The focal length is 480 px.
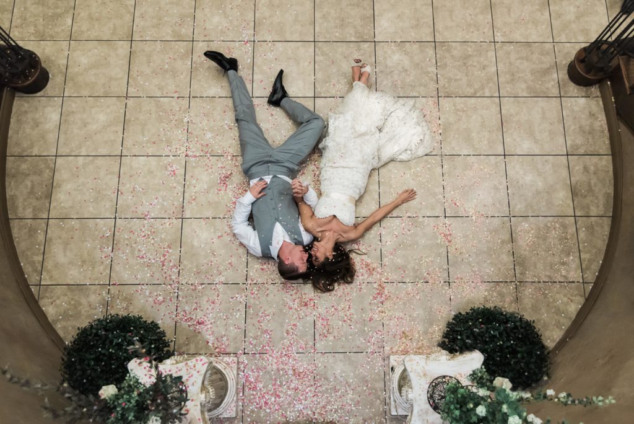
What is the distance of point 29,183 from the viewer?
132 inches

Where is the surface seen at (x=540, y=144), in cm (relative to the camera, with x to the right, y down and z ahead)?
(163, -49, 347)

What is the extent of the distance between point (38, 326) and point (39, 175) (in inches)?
41.9

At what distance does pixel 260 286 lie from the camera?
3244mm

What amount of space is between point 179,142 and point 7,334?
160 centimetres

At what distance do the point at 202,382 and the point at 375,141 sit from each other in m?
1.88

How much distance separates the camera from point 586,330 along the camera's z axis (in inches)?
120

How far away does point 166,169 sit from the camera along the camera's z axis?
339 centimetres

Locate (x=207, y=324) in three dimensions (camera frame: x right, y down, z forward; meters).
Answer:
(-0.74, 0.75, 3.19)

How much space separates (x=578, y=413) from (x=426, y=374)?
0.84 metres

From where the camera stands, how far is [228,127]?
11.3ft

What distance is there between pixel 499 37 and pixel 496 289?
190 cm

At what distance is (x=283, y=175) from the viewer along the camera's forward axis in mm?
3184

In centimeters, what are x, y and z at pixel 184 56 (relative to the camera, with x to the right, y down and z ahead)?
(-99, -117, 357)

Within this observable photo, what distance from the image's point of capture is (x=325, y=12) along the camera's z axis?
11.9 feet

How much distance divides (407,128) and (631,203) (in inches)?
62.1

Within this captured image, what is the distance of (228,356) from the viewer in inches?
124

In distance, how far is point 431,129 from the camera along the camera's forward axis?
3.46 m
